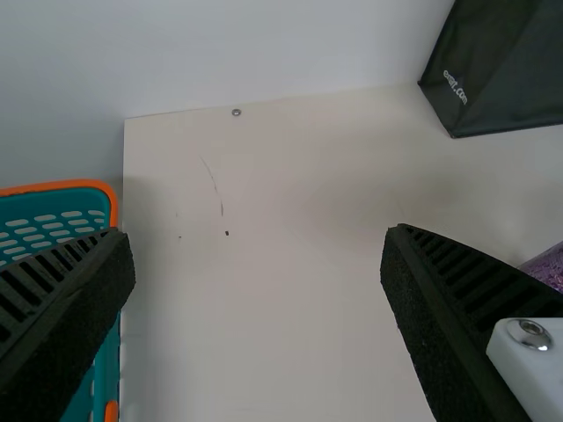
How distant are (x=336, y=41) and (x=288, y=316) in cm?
37.6

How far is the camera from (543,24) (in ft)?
1.23

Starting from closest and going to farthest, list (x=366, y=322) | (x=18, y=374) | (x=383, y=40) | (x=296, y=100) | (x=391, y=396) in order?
(x=18, y=374) → (x=391, y=396) → (x=366, y=322) → (x=383, y=40) → (x=296, y=100)

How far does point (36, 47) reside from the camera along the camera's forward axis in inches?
15.82

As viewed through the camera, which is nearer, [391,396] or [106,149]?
[391,396]

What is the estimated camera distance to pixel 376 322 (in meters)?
0.38

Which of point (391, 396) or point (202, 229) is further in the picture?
point (202, 229)

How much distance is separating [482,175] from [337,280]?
269mm

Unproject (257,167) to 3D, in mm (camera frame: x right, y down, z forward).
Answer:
(-34, -53, 478)

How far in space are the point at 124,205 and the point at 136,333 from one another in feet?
0.54

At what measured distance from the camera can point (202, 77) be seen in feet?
1.59

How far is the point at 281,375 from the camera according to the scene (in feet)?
1.14

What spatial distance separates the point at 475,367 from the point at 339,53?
0.51m

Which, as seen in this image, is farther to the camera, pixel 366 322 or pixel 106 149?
pixel 106 149

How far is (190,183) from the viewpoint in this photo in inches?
18.16

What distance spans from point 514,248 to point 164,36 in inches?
20.16

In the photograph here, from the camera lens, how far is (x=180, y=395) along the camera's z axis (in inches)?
13.20

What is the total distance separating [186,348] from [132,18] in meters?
0.38

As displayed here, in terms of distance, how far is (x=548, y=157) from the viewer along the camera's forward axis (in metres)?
0.50

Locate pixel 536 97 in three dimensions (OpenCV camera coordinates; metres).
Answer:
(0.359, -0.153, 0.478)

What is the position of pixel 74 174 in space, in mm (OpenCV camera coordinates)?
(-356, -53, 585)

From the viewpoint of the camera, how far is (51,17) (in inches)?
14.91

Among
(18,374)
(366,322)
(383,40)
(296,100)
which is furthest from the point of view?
(296,100)
